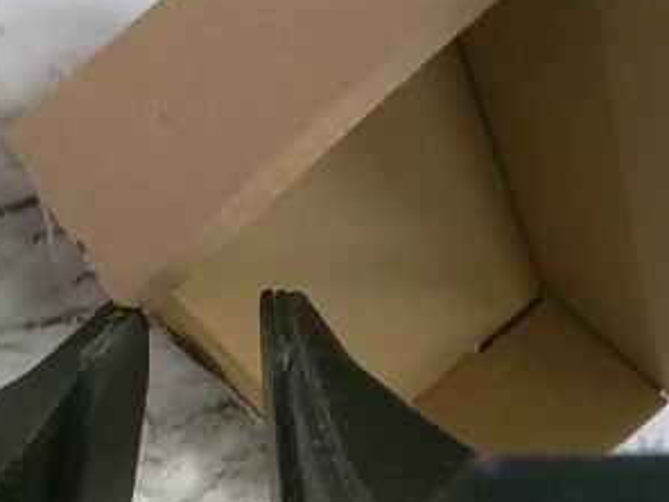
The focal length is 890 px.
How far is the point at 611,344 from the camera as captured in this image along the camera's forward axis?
0.298 metres

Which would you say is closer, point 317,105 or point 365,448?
point 365,448

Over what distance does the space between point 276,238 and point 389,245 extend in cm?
4.0

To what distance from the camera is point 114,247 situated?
0.456 ft

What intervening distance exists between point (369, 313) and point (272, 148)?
0.136 metres

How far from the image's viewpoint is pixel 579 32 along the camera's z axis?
0.600ft

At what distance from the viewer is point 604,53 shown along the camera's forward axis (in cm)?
18.2

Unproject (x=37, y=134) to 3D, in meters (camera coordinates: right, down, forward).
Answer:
(-0.055, -0.021, 0.158)

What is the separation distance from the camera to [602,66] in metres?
0.186

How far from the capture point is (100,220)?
0.468ft

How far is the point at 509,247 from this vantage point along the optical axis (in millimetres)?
290

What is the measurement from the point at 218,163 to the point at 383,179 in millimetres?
108

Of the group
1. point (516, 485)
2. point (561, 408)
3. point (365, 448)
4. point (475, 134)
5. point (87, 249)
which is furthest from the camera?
point (561, 408)

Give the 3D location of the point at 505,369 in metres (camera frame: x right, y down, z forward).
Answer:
(0.056, 0.039, 0.304)

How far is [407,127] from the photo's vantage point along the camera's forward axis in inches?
9.47

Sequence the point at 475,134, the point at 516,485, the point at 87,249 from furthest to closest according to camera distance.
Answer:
1. the point at 475,134
2. the point at 87,249
3. the point at 516,485

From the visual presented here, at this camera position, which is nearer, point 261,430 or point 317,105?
point 317,105

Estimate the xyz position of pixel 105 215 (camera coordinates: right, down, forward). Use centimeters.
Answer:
(-3.8, -0.6, 14.3)

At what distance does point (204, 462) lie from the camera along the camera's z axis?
24.1 cm

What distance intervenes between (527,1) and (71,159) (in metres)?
0.103

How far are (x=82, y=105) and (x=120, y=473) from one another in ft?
0.238

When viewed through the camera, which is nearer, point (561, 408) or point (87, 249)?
point (87, 249)
